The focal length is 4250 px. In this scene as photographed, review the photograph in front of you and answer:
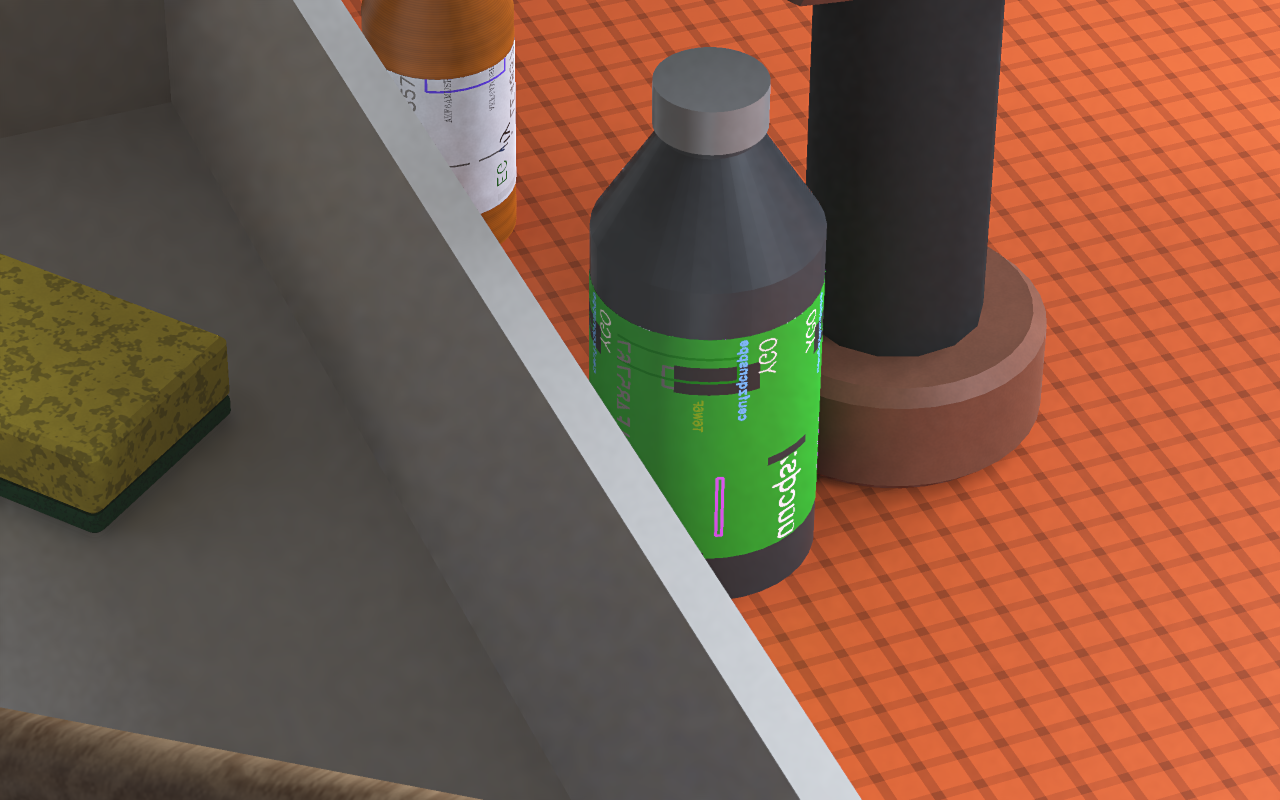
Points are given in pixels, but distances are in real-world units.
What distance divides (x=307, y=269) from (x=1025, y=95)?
25.8 centimetres

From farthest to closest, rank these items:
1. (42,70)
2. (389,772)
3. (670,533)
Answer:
1. (42,70)
2. (389,772)
3. (670,533)

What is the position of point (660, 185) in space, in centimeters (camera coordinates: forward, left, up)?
(108.0, -0.5, 5.5)

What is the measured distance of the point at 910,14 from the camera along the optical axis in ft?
3.616

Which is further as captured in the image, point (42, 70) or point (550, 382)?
point (42, 70)

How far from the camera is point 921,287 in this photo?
3.793ft

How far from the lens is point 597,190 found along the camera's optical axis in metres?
1.293

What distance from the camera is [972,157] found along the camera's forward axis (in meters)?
1.139

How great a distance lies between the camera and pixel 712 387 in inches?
43.19

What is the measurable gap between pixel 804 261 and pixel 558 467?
0.107 meters

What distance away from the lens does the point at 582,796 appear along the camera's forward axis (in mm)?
1065

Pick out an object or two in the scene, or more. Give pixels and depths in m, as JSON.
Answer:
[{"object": "bottle", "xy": [715, 317], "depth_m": 1.083}]

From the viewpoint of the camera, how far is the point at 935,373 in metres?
1.164

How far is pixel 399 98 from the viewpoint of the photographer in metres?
1.117

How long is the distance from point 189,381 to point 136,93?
17.4 centimetres

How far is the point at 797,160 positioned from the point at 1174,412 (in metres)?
0.162

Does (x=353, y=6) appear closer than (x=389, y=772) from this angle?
No

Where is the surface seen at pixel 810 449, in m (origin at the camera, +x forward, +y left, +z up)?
(1.133, -0.045, -0.013)
